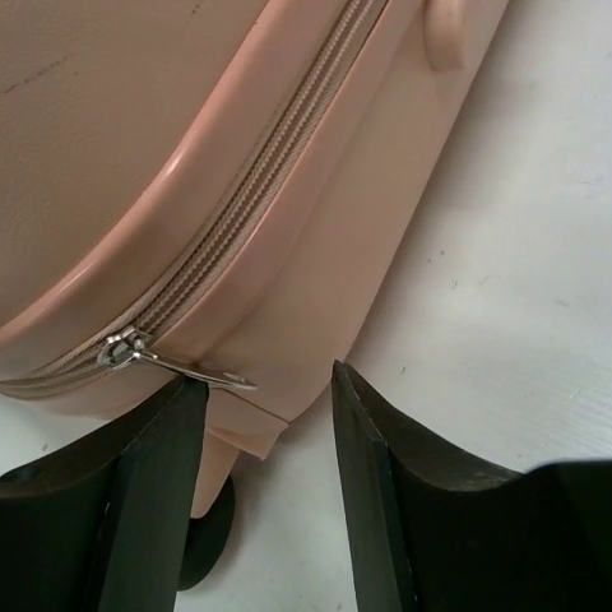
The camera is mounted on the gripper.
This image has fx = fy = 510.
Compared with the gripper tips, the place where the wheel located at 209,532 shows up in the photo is lower.
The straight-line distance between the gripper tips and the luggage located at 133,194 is 6.5 centimetres.
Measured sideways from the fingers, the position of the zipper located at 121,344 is 3.6 centimetres left.
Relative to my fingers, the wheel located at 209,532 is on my left.
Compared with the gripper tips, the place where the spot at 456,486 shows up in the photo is lower.
